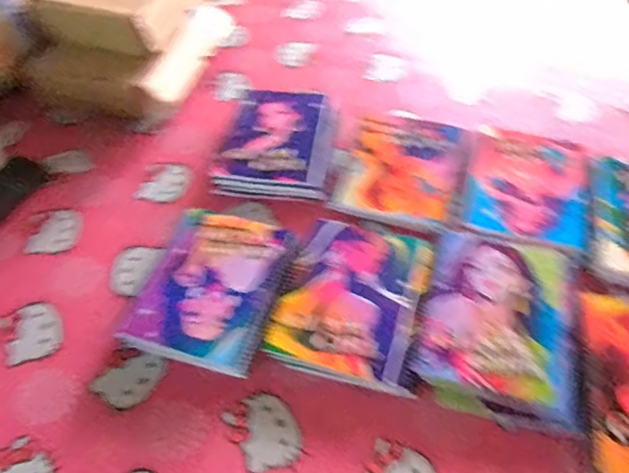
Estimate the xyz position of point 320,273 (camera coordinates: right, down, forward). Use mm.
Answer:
(7, 46, 652)

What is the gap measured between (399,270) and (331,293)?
0.090 m

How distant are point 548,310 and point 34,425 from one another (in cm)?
59.0

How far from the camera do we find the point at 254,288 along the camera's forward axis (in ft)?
2.114

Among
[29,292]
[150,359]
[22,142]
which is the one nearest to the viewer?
[150,359]

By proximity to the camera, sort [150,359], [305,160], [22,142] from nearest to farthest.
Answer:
[150,359] → [305,160] → [22,142]

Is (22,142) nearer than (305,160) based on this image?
No

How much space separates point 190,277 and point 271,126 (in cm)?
30.5

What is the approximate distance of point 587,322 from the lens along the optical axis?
0.599 meters

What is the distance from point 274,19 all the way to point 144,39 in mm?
260

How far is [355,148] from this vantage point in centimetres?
78.3

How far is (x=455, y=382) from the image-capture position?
569 mm

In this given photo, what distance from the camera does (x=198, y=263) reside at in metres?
0.658

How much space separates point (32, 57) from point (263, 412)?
0.738 metres

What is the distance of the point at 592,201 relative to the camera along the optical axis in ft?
2.312

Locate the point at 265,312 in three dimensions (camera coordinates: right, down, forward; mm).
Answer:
(-58, 90, 624)

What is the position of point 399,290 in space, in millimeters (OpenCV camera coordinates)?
(102, 65, 633)

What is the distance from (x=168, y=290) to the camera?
0.641 m

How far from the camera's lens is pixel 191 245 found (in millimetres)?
674

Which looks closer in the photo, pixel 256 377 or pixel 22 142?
pixel 256 377

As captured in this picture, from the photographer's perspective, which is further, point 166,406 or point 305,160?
point 305,160

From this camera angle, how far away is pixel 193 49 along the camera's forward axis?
3.005 feet

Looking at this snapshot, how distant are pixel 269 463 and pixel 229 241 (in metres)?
0.274
